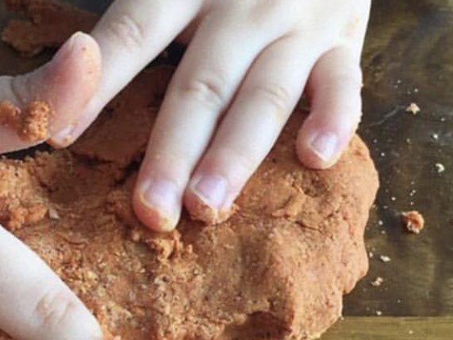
### Distance of the orange dough near column 164, row 276 from the lens?
30.2 cm

### Distance of the dough crumb near column 41, row 21 from the lens?
34.7 cm

